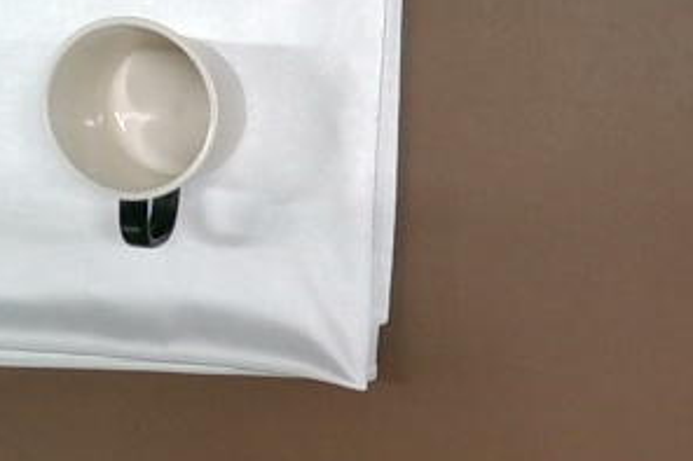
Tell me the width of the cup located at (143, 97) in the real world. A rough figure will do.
10 centimeters.
